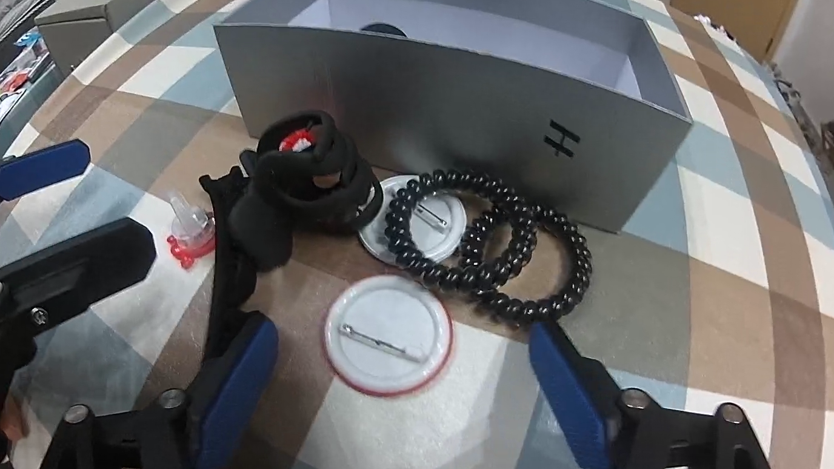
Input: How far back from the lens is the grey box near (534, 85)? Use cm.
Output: 10.6 centimetres
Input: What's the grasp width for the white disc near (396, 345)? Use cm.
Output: 4.1 centimetres
